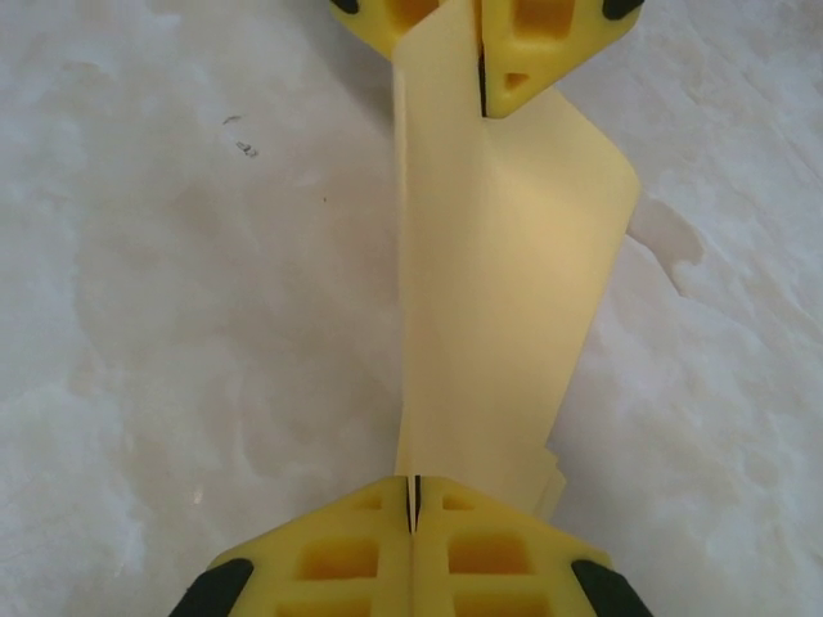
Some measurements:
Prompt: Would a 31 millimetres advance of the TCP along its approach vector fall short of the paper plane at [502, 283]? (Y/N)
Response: Y.

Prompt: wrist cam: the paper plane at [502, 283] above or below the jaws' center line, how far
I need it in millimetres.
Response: Shift 25 millimetres up to line up.

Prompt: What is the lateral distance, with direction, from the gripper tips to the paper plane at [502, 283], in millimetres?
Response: Should be 22 millimetres right.

